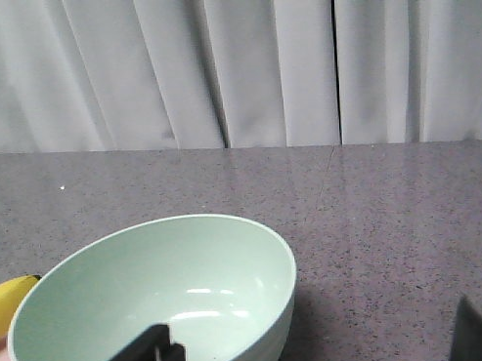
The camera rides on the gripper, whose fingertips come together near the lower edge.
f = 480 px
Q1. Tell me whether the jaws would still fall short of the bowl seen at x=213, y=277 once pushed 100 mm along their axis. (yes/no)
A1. Yes.

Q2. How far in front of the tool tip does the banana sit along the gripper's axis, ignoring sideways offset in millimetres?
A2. 299 mm.

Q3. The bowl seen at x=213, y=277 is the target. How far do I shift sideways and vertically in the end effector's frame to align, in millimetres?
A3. 89 mm left / 132 mm down.

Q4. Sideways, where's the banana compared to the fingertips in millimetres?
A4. 275 mm left.

